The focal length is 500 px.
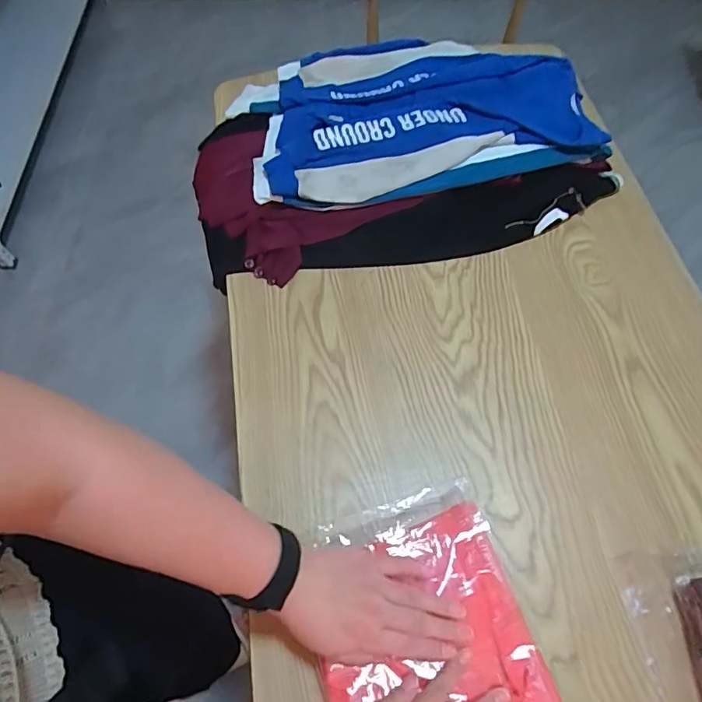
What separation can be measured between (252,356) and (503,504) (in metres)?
0.34

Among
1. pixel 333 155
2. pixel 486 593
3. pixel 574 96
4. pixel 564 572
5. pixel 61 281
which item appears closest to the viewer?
pixel 486 593

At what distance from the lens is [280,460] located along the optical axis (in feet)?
1.79

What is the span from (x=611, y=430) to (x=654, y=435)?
4.7cm

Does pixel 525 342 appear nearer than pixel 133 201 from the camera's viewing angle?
Yes

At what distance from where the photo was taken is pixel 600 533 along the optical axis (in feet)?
1.66

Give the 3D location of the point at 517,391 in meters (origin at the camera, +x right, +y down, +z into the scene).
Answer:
(0.195, 0.048, 0.584)

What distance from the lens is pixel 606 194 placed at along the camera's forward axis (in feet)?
2.36

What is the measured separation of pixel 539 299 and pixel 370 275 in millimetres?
222

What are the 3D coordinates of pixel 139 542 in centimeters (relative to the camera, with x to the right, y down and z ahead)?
(-13.3, 12.0, 31.4)

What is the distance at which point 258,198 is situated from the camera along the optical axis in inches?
26.73

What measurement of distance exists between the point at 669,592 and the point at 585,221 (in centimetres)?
47.2

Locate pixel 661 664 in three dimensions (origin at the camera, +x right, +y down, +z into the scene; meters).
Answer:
(0.281, 0.283, 0.451)

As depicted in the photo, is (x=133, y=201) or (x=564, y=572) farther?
(x=133, y=201)

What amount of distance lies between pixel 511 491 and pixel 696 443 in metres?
0.22

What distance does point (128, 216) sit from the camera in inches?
68.69

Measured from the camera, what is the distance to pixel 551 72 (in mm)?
791

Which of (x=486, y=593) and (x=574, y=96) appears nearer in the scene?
(x=486, y=593)

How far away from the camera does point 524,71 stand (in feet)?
2.59

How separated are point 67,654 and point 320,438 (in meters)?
0.29

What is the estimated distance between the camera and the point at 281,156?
2.297 feet

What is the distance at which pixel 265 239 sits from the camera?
0.67m

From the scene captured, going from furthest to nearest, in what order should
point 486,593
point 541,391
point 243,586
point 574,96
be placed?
point 574,96 > point 541,391 > point 486,593 > point 243,586
